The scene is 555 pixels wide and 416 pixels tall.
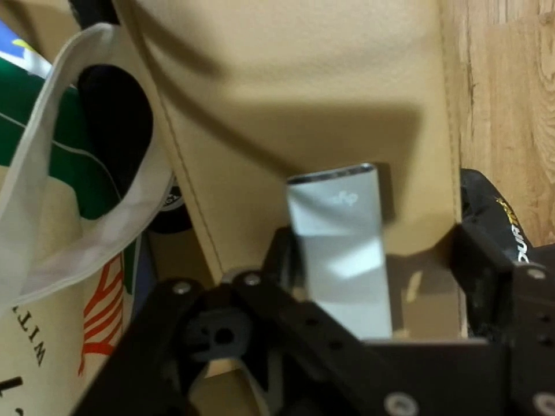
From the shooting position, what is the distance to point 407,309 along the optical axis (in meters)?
0.170

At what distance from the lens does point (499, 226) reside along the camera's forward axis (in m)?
0.673

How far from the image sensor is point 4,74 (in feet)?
0.935

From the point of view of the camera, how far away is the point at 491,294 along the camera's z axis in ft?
0.417

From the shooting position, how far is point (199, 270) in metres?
0.422

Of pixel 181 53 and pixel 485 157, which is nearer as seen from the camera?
pixel 181 53

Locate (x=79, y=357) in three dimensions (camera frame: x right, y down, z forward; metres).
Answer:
(-0.120, 0.092, 0.265)

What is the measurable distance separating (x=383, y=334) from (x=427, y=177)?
6.5 cm

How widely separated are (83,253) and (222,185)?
7.6 centimetres

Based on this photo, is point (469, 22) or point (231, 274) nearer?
point (231, 274)

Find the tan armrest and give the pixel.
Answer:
[296,63]

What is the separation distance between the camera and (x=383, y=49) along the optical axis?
5.12 inches

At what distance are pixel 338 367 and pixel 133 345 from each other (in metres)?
0.046

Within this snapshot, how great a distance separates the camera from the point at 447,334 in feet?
0.579

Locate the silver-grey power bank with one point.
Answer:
(340, 226)

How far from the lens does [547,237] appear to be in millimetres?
943

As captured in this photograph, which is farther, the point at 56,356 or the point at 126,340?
the point at 56,356

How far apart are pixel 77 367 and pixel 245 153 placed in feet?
0.647

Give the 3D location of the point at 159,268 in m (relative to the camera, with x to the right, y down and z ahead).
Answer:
(-0.114, 0.059, 0.418)
